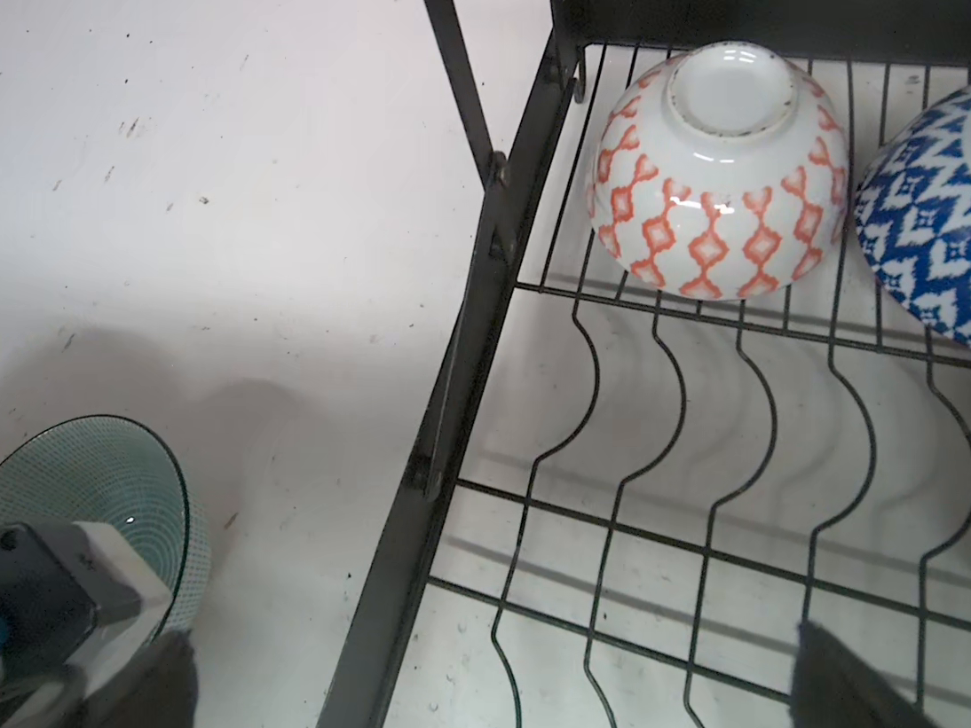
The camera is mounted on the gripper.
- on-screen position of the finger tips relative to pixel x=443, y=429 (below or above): below
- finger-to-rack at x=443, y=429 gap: 12.5 cm
